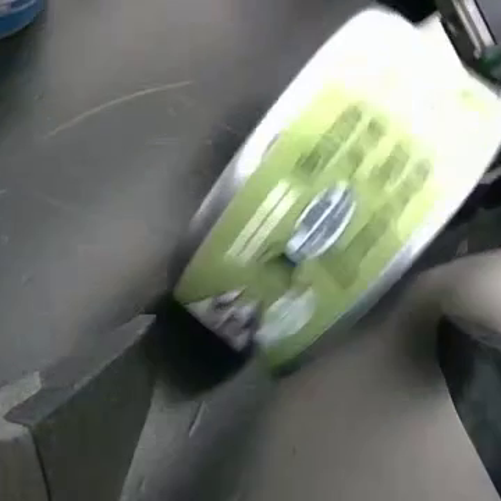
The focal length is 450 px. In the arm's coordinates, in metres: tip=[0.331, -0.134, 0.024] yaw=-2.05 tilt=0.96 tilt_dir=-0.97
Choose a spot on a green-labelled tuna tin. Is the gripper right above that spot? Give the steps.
Green-labelled tuna tin: at (354, 173)
Going straight down, the gripper lands at: (302, 333)
Error right in the picture: about -0.009 m, after correcting for the viewing angle (in raw pixels, the point is right of the landing spot)
Error up in the picture: about 0.026 m
Picture right, in the arm's axes = (cos(yaw), sin(yaw)) = (cos(-2.05), sin(-2.05)) = (-0.461, -0.887)
Picture up, in the arm's axes = (-sin(yaw), cos(yaw)) = (0.887, -0.461)
Move = error right * picture right + error up * picture up = -0.009 * (-0.461, -0.887) + 0.026 * (0.887, -0.461) = (0.027, -0.004) m
Goal = tip + move = (0.331, -0.134) + (0.027, -0.004) = (0.358, -0.138) m
Distance to move = sqrt(0.027^2 + (-0.004)^2) = 0.027 m
Lined up (within 0.02 m)? 0.027 >= 0.02, so no
